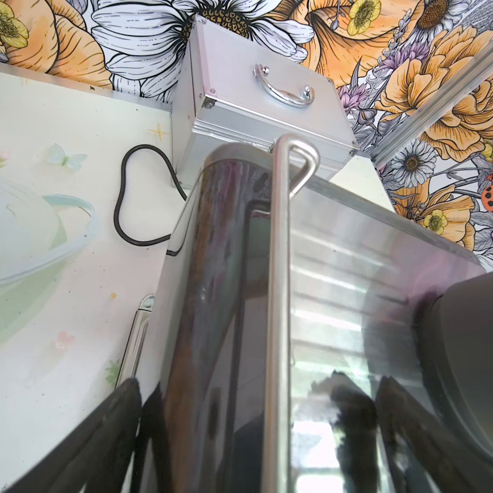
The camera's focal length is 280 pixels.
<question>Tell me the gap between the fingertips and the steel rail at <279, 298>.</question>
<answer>Distance is 3.7 centimetres.</answer>
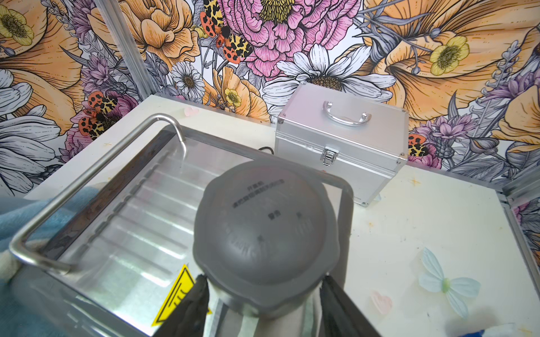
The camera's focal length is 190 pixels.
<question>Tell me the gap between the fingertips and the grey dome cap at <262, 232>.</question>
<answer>Distance is 2.7 centimetres.</answer>
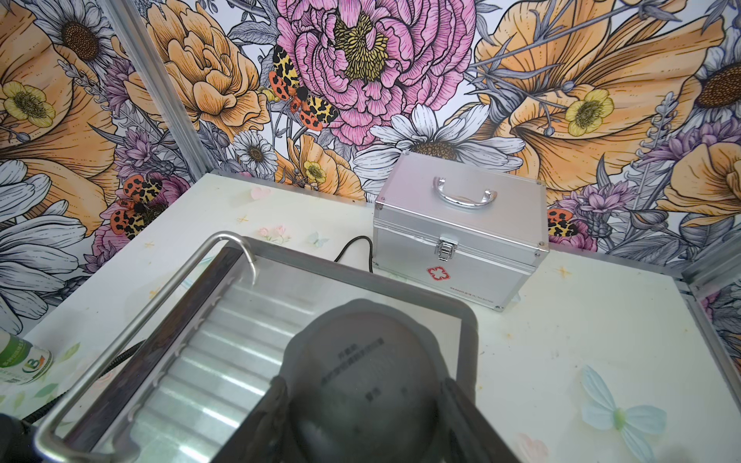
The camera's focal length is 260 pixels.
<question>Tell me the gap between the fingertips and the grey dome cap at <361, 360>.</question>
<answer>Distance is 1.0 centimetres.</answer>
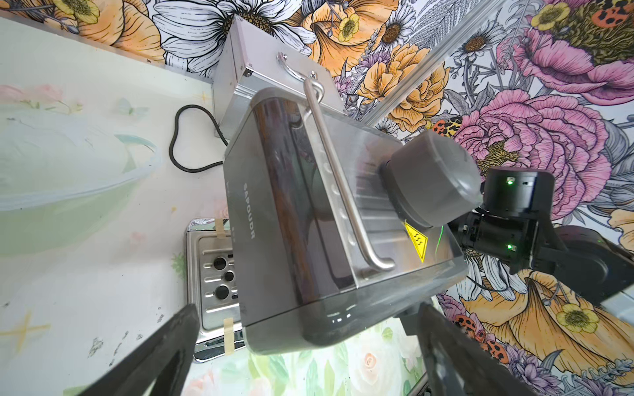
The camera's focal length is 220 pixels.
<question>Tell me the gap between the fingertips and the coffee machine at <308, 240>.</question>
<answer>Distance is 3.8 centimetres.</answer>
